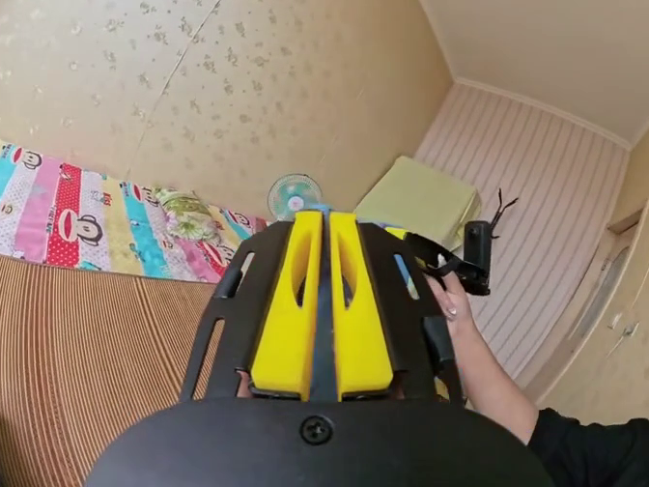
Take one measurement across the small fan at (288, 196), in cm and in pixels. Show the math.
Actual span ≈ 34.4 cm
Edges: (268, 206), (317, 184)
Span in pixels = sqrt((317 - 268)^2 + (206 - 184)^2) = 54 px
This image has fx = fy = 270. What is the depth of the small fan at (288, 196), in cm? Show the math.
Distance from the camera = focal length * actual span / span in pixels = 270 * 34.4 / 54 = 172.0 cm
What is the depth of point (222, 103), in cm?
140.8
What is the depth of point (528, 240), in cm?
223.7
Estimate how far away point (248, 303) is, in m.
0.077
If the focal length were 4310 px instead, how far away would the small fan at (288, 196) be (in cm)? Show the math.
Distance from the camera = focal length * actual span / span in pixels = 4310 * 34.4 / 54 = 2745.6 cm
